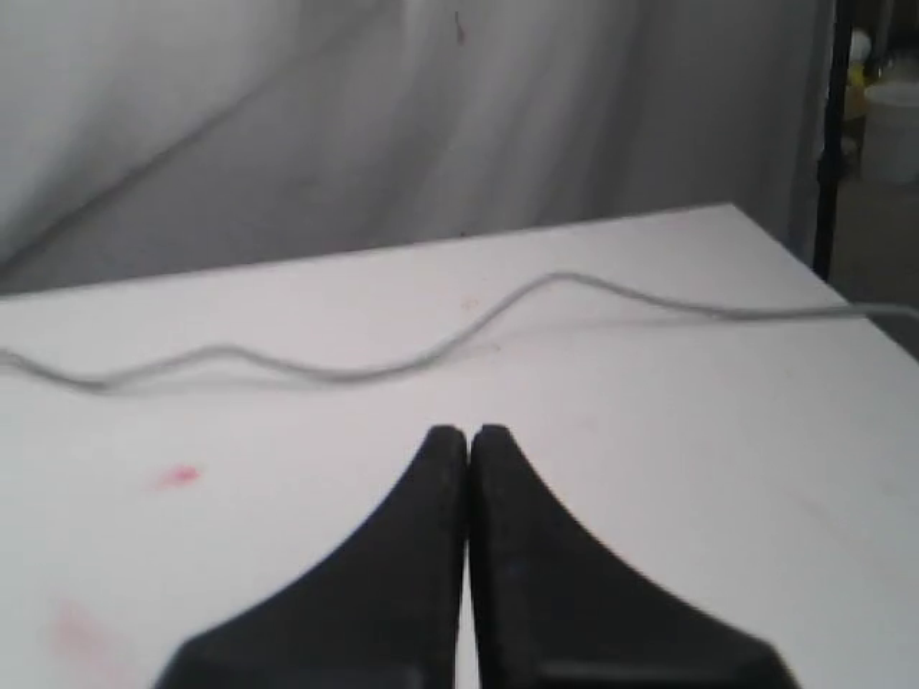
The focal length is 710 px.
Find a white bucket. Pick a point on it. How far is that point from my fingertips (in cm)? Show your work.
Where the fingertips would meet: at (467, 514), depth ≈ 12.0 cm
White bucket: at (892, 132), depth ≈ 267.2 cm
Ahead = object depth − fingertip depth = 267.2 − 12.0 = 255.2 cm
Right of the fingertips ≈ 162.3 cm
Down from the fingertips ≈ -72.0 cm
Total distance = √(ahead² + right² + down²) = √(255.2² + 162.3² + (-72.0)²) = 310.9 cm
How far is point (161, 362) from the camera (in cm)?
54.4
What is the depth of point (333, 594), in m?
0.066
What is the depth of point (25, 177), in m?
0.880
